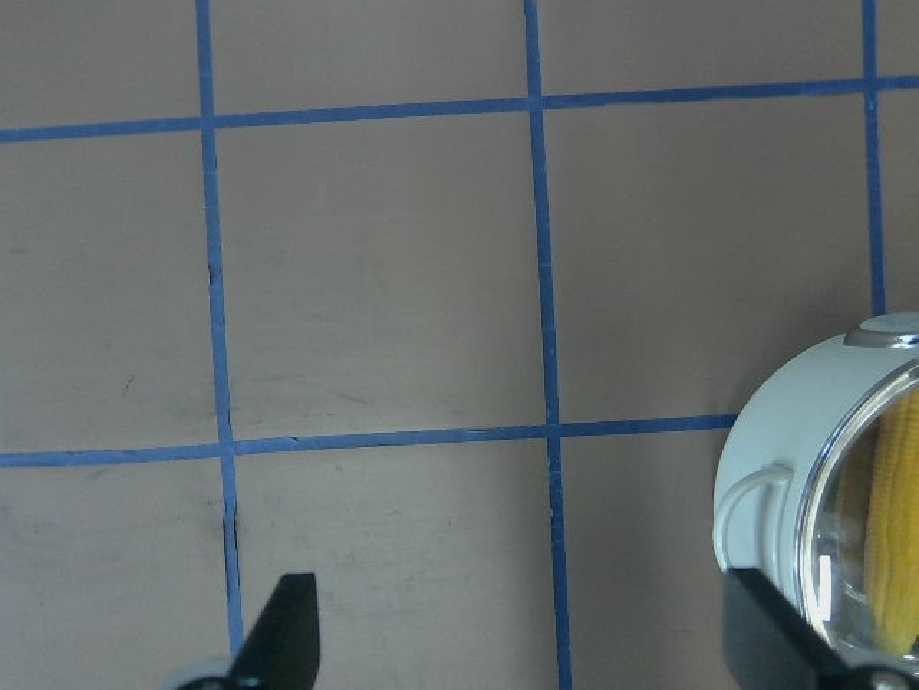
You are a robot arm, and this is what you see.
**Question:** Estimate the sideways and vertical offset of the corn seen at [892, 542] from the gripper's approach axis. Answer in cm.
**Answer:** Go 25.4cm to the right and 9.0cm down.

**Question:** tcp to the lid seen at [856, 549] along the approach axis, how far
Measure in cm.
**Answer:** Still 26.4cm.

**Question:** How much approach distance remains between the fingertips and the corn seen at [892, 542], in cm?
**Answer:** Estimated 24.2cm.

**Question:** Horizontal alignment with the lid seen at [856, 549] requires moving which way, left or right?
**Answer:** Right, judging by the image.

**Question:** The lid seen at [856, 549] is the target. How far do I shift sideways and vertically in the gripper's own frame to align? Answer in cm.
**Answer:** Go 24.5cm to the right and 10.4cm down.

